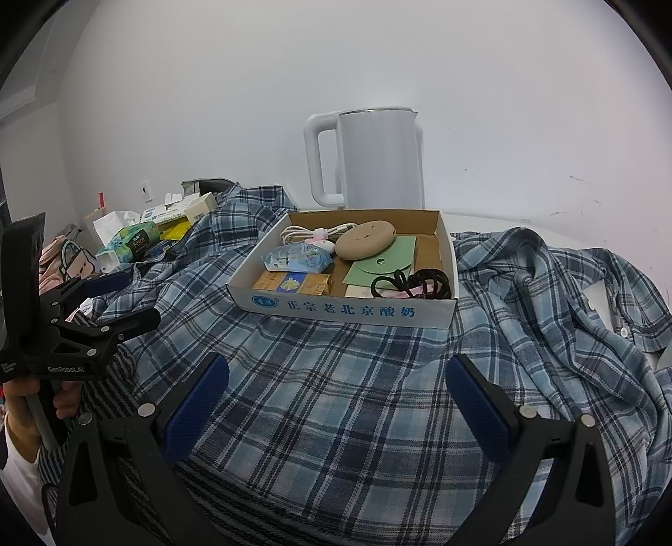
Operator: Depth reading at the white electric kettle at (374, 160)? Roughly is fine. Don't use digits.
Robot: Three hundred seventy-one millimetres
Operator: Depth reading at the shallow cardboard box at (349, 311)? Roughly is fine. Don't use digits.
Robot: Two hundred forty-seven millimetres
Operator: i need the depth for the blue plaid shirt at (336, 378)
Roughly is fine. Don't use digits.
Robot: Two hundred five millimetres
